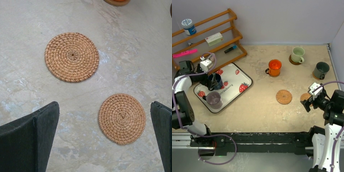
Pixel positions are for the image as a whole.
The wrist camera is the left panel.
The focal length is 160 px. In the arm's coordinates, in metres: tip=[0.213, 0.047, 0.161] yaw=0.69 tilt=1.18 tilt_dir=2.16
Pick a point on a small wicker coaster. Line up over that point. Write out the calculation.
Small wicker coaster: at (122, 118)
Spot straight below the gripper: (87, 118)
Error right in the image ≈ 0.067 m
Error up in the image ≈ 0.000 m
Image right, in the arm's axes = (cos(yaw), sin(yaw)) = (cos(0.69), sin(0.69)) = (0.771, 0.637)
Image up, in the arm's axes = (-sin(yaw), cos(yaw)) = (-0.637, 0.771)
Move = error right × image right + error up × image up = 0.067 × (0.771, 0.637) + 0.000 × (-0.637, 0.771) = (0.052, 0.043) m
New position = tip + move = (0.213, 0.047) + (0.052, 0.043) = (0.265, 0.090) m
Length of the move = √(0.052² + 0.043²) = 0.067 m
Lined up to begin with (within 0.02 m)? 0.067 ≥ 0.02, so no
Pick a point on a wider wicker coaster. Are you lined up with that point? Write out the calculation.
Wider wicker coaster: at (72, 57)
Spot straight below the gripper: (87, 118)
Error right in the image ≈ -0.035 m
Error up in the image ≈ 0.117 m
Image right, in the arm's axes = (cos(yaw), sin(yaw)) = (cos(0.69), sin(0.69)) = (0.771, 0.637)
Image up, in the arm's axes = (-sin(yaw), cos(yaw)) = (-0.637, 0.771)
Move = error right × image right + error up × image up = -0.035 × (0.771, 0.637) + 0.117 × (-0.637, 0.771) = (-0.102, 0.068) m
New position = tip + move = (0.213, 0.047) + (-0.102, 0.068) = (0.111, 0.115) m
Length of the move = √((-0.102)² + 0.068²) = 0.123 m
Lined up (within 0.02 m)? 0.123 ≥ 0.02, so no
